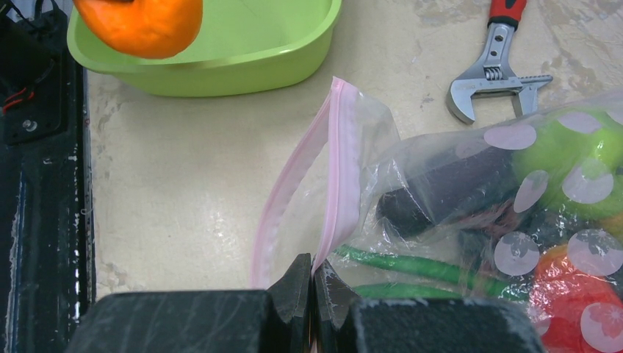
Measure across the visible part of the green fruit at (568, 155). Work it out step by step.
True size ≈ 6.2 cm
Endpoints: (568, 109), (568, 213)
Size in pixels = 213 − 109 = 104 px
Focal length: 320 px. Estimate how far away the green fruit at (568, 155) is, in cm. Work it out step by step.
Depth = focal length × true size / size in pixels = 320 × 6.2 / 104 = 19.1 cm
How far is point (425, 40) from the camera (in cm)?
35.2
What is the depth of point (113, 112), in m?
0.375
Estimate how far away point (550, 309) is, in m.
0.177
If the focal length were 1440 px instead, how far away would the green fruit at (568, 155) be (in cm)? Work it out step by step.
Depth = focal length × true size / size in pixels = 1440 × 6.2 / 104 = 85.8 cm
